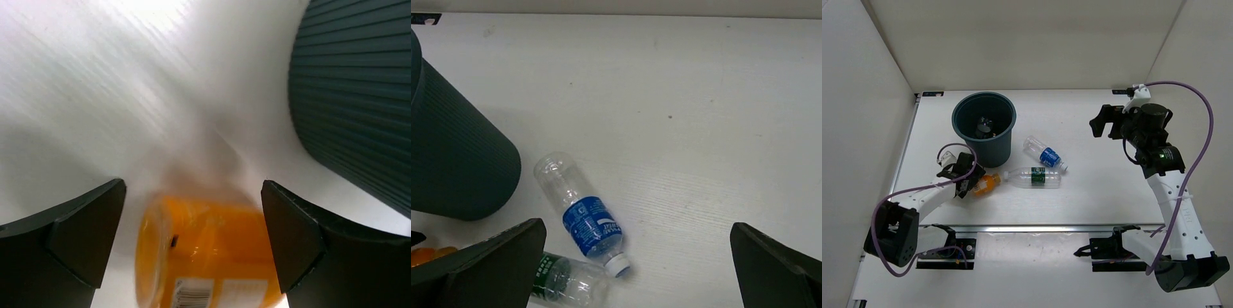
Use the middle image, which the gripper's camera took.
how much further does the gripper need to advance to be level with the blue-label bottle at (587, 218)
I'd say 161 mm.
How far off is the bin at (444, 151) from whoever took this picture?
That's 375 mm.
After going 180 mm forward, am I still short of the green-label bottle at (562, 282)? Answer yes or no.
no
